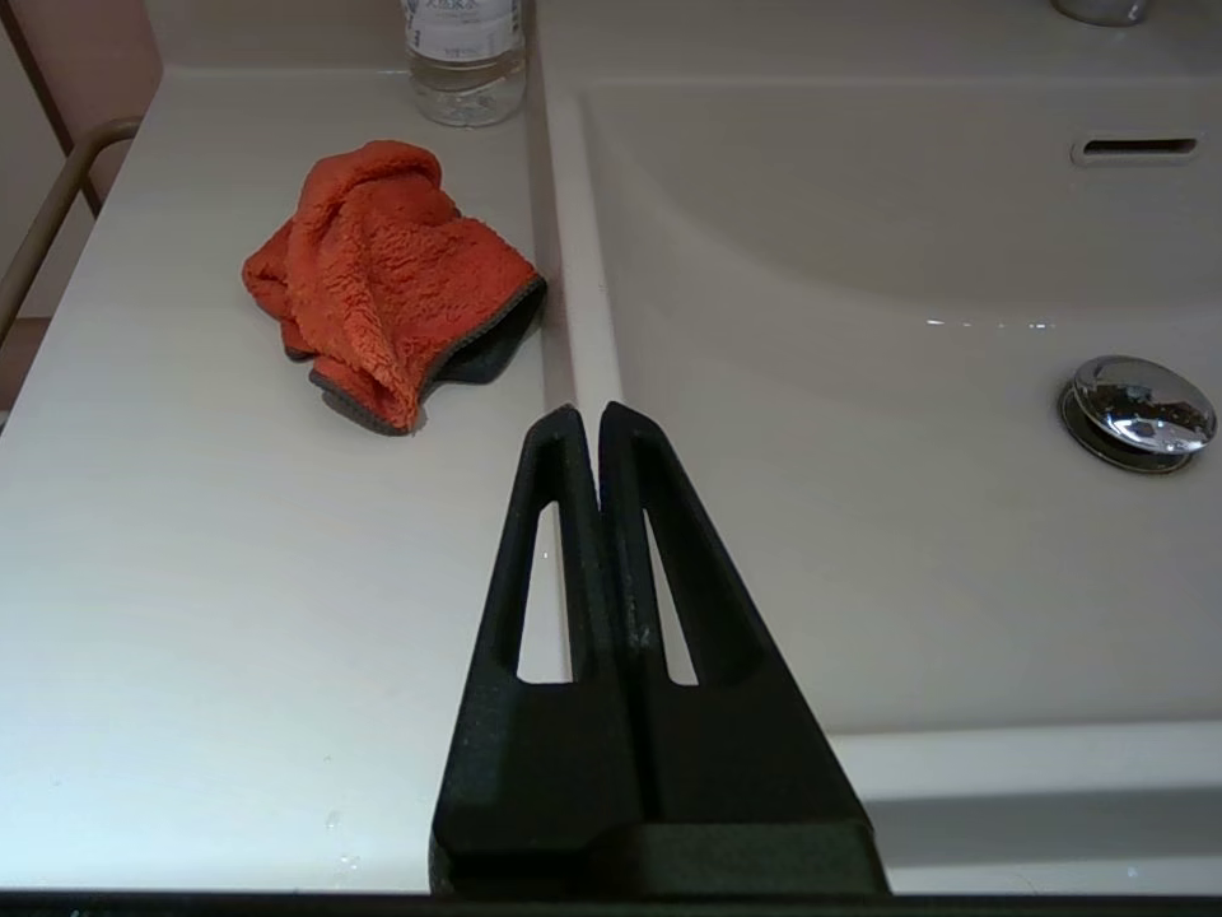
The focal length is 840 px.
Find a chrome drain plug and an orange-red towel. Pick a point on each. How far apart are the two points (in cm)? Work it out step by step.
Chrome drain plug: pixel (1138, 409), depth ~ 41.6 cm
Orange-red towel: pixel (382, 274), depth ~ 32.4 cm
Gap across the image ~ 36.6 cm
Depth gap = 41.6 - 32.4 = 9.2 cm
Total distance = sqrt(gap across the image**2 + depth gap**2) = sqrt(36.6**2 + 9.2**2) = 37.7 cm
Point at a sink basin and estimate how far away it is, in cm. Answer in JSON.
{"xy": [912, 575], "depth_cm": 35.6}
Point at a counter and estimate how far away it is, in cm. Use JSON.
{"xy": [213, 575], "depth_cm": 29.4}
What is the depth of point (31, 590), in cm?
28.9
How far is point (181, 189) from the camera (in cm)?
43.7
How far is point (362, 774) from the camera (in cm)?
25.1
